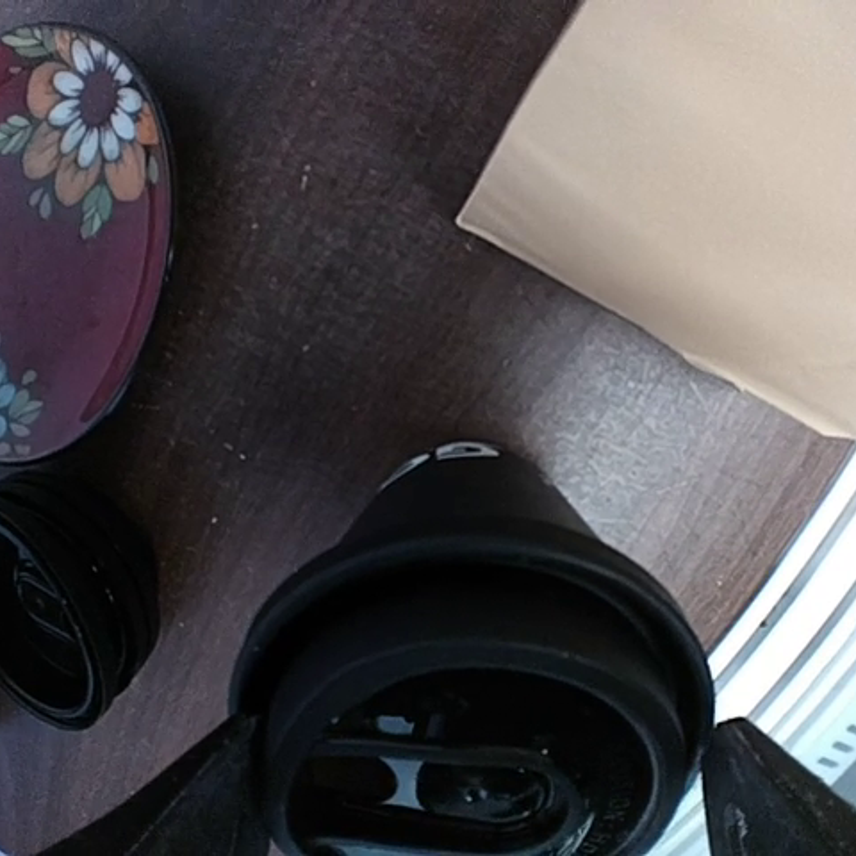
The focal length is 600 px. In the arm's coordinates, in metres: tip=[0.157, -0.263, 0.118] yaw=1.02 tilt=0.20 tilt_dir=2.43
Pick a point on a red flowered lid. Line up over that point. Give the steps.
Red flowered lid: at (34, 168)
Spot straight below the gripper: (491, 757)
Gap right in the picture ≈ -0.160 m
Gap up in the picture ≈ 0.133 m
Picture right, in the arm's axes = (cos(yaw), sin(yaw)) = (cos(1.02), sin(1.02)) = (0.523, 0.852)
Picture up, in the arm's axes = (-sin(yaw), cos(yaw)) = (-0.852, 0.523)
Move = gap right * picture right + gap up * picture up = -0.160 * (0.523, 0.852) + 0.133 * (-0.852, 0.523) = (-0.197, -0.067) m
Target = tip + move = (0.157, -0.263) + (-0.197, -0.067) = (-0.040, -0.330) m
Length of the move = sqrt((-0.197)^2 + (-0.067)^2) = 0.208 m
Lined up before moving (within 0.02 m)? 0.208 >= 0.02, so no
